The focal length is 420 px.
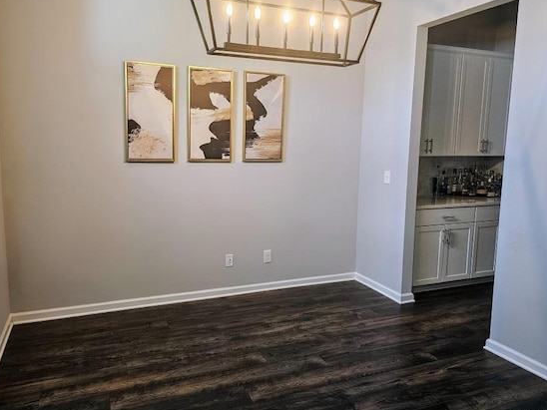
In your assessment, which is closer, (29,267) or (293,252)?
(29,267)

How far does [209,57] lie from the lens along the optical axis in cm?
357

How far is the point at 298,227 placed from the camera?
4.21 meters

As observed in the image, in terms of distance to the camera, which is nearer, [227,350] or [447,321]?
[227,350]

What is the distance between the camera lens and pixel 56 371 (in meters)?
2.65

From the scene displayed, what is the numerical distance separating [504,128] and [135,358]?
4.20 metres

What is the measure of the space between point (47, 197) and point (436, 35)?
4.10 meters

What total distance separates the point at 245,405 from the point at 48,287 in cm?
195

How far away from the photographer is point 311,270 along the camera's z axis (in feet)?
14.3

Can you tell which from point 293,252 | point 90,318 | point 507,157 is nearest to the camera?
point 507,157

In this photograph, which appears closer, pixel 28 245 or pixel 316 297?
pixel 28 245

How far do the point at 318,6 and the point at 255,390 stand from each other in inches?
129

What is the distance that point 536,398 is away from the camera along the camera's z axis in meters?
2.54

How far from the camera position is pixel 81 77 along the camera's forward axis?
3216 mm

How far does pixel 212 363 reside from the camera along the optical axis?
2.82 metres

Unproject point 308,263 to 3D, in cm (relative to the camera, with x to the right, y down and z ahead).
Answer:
(35, 59, 432)

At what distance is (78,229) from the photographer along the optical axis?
338 centimetres

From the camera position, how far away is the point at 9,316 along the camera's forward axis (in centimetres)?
321

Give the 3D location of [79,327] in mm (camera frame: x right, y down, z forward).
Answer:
(-1495, 944, 3253)

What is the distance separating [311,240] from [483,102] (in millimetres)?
2251

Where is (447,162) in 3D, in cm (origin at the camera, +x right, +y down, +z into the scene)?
(195, -48, 481)

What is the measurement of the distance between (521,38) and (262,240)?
257cm

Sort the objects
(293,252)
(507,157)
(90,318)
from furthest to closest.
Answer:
(293,252)
(90,318)
(507,157)
